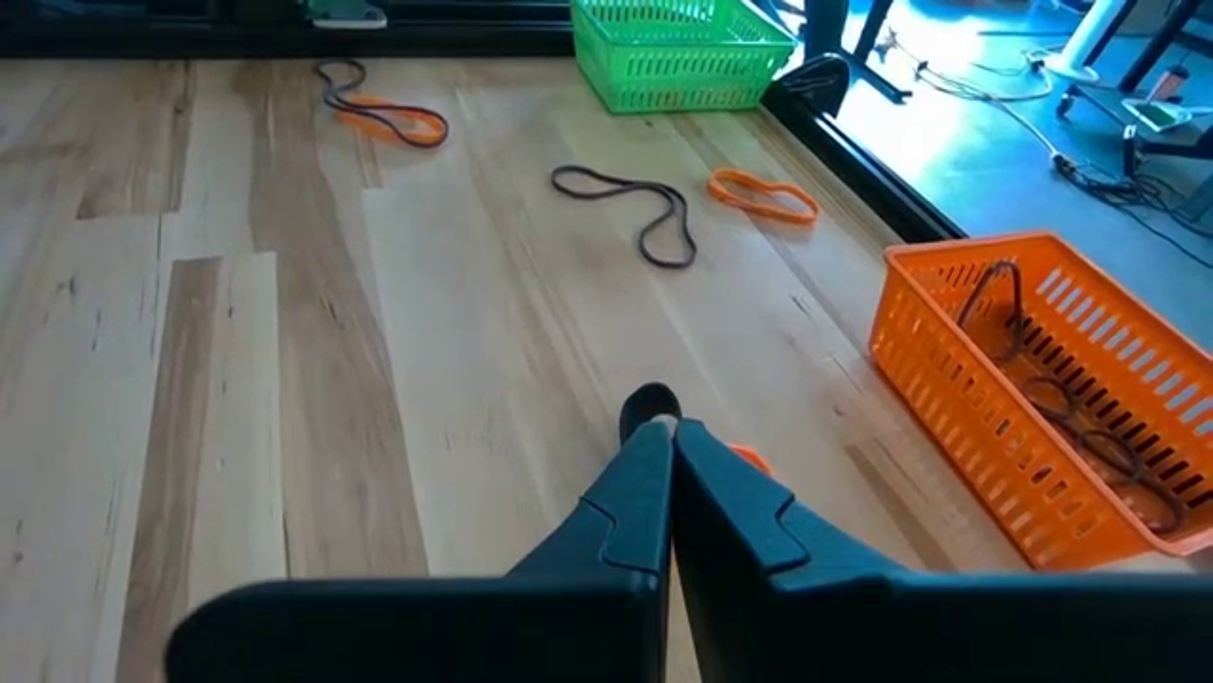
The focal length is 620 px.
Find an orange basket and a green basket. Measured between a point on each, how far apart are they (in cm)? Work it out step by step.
Orange basket: at (1075, 520), depth ≈ 21.7 cm
Green basket: at (675, 55), depth ≈ 42.6 cm
Gap across the image ≈ 28.9 cm
Depth gap = 42.6 - 21.7 = 20.9 cm
Total distance = sqrt(gap across the image^2 + depth gap^2) = sqrt(28.9^2 + 20.9^2) = 35.7 cm
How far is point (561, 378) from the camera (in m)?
0.274
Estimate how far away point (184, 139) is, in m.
0.355
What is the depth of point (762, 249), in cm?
36.4
